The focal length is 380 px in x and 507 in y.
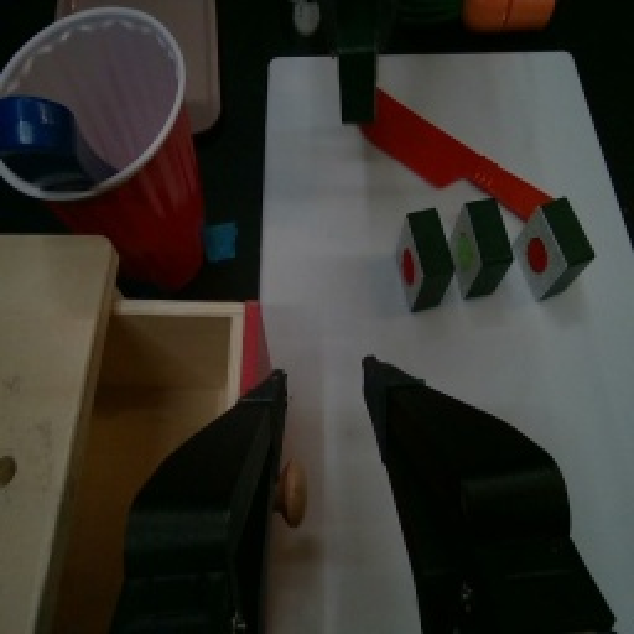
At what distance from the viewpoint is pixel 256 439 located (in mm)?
93

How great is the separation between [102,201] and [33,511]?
0.09 meters

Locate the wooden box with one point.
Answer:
(100, 372)

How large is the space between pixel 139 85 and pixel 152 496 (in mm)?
197

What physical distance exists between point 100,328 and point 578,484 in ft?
0.79

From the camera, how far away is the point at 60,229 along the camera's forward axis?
0.27 meters

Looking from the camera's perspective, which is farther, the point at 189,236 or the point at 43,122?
the point at 189,236

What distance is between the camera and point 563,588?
0.07 metres

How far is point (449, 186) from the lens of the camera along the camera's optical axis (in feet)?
0.89

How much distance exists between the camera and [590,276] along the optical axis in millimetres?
247

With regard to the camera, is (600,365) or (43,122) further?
(600,365)

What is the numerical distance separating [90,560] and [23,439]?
0.09m

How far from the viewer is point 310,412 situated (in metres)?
0.22

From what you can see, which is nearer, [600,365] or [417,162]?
[600,365]

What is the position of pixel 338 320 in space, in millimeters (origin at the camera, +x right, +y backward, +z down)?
(12, -238, 1)

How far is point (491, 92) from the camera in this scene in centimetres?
30.1

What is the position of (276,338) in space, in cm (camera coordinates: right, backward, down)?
(-2.6, -23.5, 0.9)

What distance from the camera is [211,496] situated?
0.238ft
